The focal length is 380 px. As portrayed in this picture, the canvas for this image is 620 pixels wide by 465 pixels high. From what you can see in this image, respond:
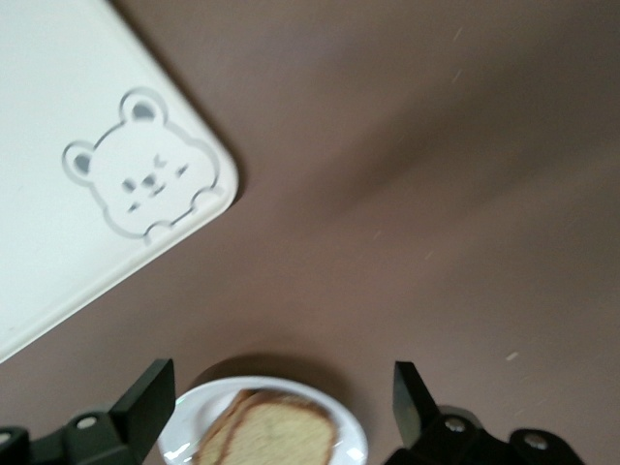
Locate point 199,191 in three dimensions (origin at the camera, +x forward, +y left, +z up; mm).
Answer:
(307, 93, 35)

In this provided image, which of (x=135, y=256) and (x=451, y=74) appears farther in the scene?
(x=135, y=256)

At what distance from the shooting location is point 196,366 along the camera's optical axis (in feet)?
1.313

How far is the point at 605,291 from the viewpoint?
1.093ft

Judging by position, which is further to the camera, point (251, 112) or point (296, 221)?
point (296, 221)

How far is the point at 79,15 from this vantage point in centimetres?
25.5

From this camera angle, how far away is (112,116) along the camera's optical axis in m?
0.285

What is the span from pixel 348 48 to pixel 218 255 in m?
0.200

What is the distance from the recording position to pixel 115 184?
12.21 inches

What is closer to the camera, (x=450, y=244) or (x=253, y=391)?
(x=450, y=244)

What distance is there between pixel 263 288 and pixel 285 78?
184 millimetres

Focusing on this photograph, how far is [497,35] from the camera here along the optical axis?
25.1 centimetres

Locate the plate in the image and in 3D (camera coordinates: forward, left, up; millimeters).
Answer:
(194, 416), at (408, 129, -200)

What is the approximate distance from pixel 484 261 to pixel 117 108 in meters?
0.324

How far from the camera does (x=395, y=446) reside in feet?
1.454

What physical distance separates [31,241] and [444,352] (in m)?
0.405

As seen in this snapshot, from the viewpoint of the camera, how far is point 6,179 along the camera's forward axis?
12.28 inches

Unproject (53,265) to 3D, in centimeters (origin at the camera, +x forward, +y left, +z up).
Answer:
(34.9, 24.3, -3.0)
